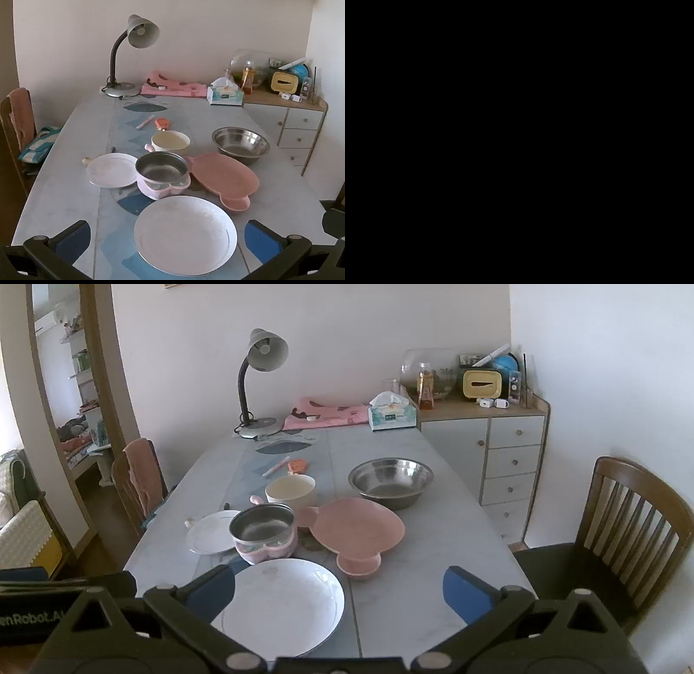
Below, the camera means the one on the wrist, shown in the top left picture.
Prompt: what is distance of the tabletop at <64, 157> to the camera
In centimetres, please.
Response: 69.7 cm

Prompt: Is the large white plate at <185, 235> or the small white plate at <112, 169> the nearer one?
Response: the large white plate

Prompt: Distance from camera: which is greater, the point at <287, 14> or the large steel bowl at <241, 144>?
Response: the point at <287, 14>

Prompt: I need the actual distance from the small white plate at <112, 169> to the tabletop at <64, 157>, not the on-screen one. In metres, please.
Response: 0.175 m

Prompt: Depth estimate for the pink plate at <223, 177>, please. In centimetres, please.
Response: 64.1 cm

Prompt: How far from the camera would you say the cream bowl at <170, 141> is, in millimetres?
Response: 741 mm

